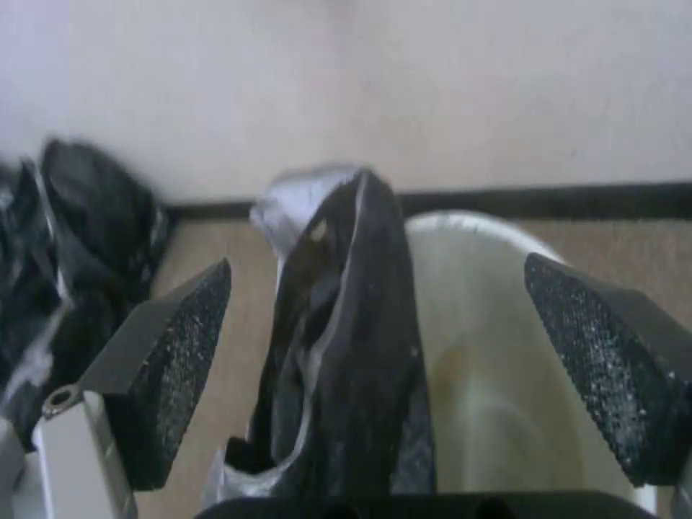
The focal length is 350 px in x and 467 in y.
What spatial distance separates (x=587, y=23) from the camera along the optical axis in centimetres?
35.7

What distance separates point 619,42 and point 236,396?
0.68 metres

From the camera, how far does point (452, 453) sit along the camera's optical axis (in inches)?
18.68

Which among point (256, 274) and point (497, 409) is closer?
point (497, 409)

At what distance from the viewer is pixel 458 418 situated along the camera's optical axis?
1.588 ft

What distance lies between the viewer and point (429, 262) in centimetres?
34.8

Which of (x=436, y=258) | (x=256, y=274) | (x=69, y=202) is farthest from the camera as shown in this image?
(x=256, y=274)

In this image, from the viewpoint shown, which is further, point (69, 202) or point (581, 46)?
point (69, 202)

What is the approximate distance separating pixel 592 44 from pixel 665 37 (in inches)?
2.43

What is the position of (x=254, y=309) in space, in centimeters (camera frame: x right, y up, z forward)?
(-19.1, -7.7, 71.8)

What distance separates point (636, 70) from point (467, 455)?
0.40 metres

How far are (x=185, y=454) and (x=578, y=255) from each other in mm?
712

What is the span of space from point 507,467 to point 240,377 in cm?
46.6

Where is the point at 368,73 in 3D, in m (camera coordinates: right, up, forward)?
(0.029, 0.189, 0.472)

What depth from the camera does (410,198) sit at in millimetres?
638

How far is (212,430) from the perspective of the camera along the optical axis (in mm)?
640

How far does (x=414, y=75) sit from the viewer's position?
1.497 feet

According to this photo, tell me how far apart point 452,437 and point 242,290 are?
1.561 ft

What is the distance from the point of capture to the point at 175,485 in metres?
0.62

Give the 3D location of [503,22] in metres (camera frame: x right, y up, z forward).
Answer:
(0.171, 0.195, 0.379)

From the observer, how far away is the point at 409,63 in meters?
0.45

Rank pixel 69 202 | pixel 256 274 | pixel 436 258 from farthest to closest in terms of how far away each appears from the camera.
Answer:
pixel 256 274 > pixel 69 202 > pixel 436 258
